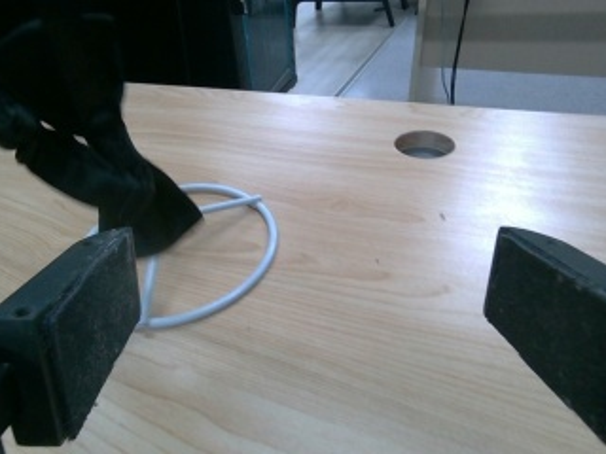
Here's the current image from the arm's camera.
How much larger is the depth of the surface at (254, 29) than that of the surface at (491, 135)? approx. 1.161 metres
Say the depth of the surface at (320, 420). approx. 0.180 metres
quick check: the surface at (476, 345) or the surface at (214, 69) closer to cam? the surface at (476, 345)
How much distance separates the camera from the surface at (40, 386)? approx. 0.059 metres
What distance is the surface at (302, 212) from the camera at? approx. 0.295 metres
